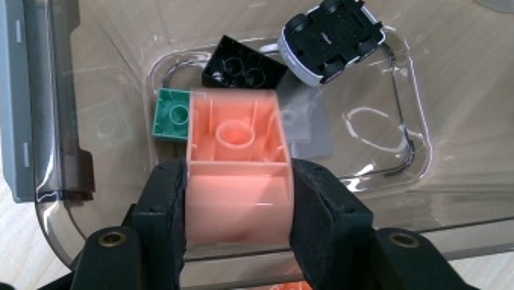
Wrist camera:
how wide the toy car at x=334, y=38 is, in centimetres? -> Approx. 4.1cm
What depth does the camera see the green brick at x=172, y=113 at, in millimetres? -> Approx. 217mm
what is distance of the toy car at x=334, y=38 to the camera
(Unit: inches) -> Approx. 7.8in
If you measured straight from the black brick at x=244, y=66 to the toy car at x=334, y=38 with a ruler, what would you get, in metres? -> Approx. 0.056m
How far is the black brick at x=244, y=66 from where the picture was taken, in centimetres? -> Approx. 21.7cm
